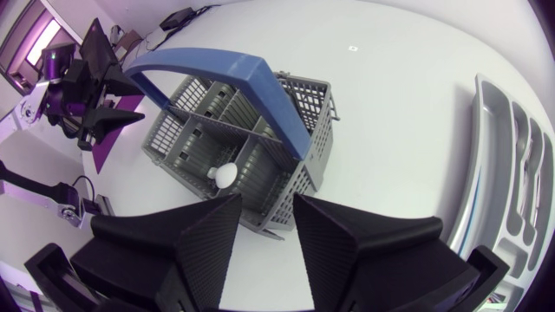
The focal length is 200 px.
* **larger camera distance the surface at 152,263 or the surface at 389,204:** the surface at 389,204
* **distance from the surface at 152,263 to the surface at 408,65:** 43.0 centimeters
* **farthest of the surface at 408,65 and the surface at 252,171:** the surface at 408,65
* **the surface at 347,190 vs the surface at 289,31 nearer:** the surface at 347,190
* **the surface at 429,171 depth (from camera):** 20.6 centimeters
